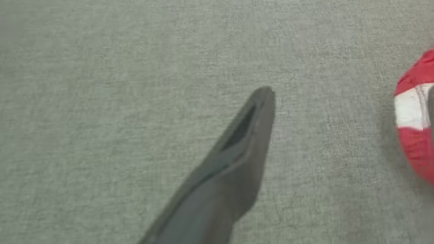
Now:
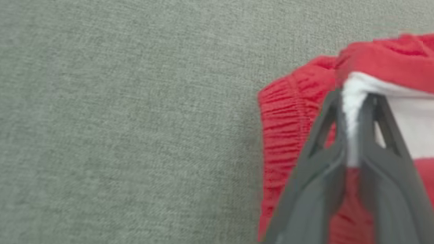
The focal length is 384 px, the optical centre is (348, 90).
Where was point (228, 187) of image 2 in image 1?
[319, 83]
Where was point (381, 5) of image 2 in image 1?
out of view
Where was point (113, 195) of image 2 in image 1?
[241, 102]
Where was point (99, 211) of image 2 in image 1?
[235, 112]
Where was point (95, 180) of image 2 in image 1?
[225, 96]
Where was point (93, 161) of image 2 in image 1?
[219, 86]
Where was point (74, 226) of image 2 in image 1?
[222, 123]
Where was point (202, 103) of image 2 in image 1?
[279, 39]
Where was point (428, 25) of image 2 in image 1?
out of view
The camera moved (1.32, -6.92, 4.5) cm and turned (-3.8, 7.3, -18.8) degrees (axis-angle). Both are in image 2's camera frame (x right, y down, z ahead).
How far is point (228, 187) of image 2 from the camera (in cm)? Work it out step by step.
In image 1: (319, 83)
Lens distortion: small
Corrected for the turn = (319, 83) rotated by (3.8, -7.3, 18.8) degrees = (278, 40)
Disparity in y = 40 - 187 = -147 px
Pixels from centre = 40 - 90 = -50 px
Depth = (focal length * move down - pixels from centre * move ahead) / disparity = (384 * (-6.92) - (-50) * 4.5) / (-147) = (-2657.28 - (-225)) / (-147) = -2432.28 / (-147) = 16.5 cm
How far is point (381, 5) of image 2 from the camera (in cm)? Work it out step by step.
In image 1: out of view, so can't triangulate
Depth by eye ~ 30.1 cm
